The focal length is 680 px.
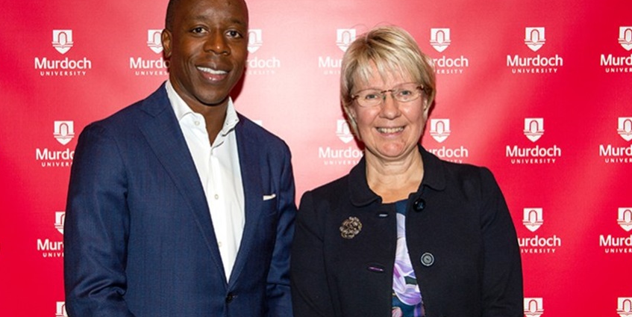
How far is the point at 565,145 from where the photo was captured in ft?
10.2

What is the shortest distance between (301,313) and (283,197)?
1.48 ft

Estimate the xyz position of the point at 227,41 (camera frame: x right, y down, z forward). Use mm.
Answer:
(-294, -387, 2242)

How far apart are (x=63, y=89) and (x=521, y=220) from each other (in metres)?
2.17

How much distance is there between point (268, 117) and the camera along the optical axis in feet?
10.2

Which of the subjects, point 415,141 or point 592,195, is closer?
point 415,141

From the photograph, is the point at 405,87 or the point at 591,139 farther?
the point at 591,139

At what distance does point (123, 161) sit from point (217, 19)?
1.82 ft

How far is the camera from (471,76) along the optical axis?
122 inches

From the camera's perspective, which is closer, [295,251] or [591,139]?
[295,251]

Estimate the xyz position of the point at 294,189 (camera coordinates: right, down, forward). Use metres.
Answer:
(-0.08, 0.12, 2.58)

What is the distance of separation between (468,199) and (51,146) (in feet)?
6.23

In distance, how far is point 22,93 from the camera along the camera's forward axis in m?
3.03

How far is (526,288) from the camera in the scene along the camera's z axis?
3.15m

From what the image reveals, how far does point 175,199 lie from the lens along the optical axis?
211 cm

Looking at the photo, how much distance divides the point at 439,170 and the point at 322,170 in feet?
3.18

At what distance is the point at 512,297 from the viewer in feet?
7.03

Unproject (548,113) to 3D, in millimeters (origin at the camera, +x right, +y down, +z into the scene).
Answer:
(1052, -205, 3100)

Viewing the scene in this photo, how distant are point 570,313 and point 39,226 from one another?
8.06ft

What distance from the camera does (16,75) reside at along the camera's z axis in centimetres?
303

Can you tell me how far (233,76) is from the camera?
2255 mm
